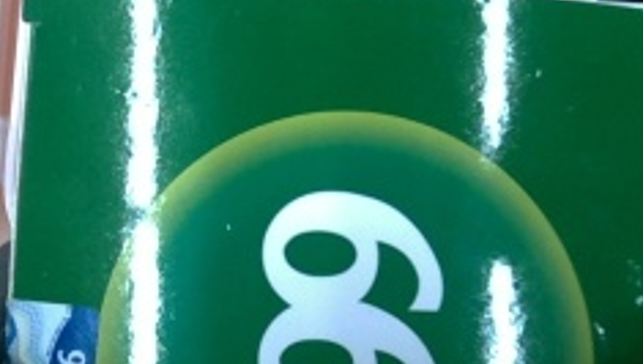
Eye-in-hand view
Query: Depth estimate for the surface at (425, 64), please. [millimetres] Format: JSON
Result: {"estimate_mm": 77}
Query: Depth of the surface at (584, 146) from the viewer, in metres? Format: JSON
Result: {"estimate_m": 0.078}
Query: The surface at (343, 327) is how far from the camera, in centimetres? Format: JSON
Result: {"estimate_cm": 7.1}
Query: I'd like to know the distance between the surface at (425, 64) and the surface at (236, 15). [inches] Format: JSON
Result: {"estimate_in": 1.0}
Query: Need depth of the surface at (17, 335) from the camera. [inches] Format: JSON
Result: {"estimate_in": 2.7}
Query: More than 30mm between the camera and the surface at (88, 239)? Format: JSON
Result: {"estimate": true}
